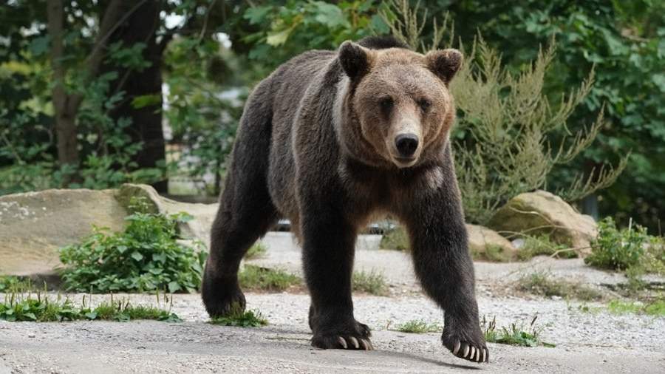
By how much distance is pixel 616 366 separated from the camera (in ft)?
32.7

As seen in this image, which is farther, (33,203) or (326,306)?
(33,203)

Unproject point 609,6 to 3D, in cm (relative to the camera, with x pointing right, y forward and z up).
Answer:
(328, 2408, 214)

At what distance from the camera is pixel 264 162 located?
12.8 meters

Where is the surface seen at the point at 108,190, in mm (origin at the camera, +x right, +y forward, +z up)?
(-1988, 17984, -29)

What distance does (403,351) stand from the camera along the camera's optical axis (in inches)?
426

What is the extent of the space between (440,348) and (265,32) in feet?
37.3

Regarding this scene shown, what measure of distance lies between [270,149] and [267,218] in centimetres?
56

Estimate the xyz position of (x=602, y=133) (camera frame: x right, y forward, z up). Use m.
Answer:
(3.26, 24.52, 0.65)

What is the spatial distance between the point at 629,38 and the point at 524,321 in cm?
1065

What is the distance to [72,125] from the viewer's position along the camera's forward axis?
83.9 ft

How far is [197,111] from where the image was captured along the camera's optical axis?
25.0 m

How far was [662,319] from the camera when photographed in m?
14.3

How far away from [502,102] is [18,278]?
26.5 ft

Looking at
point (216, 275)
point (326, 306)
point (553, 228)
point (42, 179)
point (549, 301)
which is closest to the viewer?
point (326, 306)

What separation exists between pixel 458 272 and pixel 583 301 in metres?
5.87

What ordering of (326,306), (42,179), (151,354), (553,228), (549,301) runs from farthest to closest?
(42,179) > (553,228) > (549,301) > (326,306) > (151,354)

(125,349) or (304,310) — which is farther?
(304,310)

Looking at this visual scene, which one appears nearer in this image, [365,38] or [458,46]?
[365,38]

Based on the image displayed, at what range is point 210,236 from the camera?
13.5 meters

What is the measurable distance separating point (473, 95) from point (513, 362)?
32.1 feet

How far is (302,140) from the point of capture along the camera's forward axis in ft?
37.0

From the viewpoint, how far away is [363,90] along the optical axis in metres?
10.2
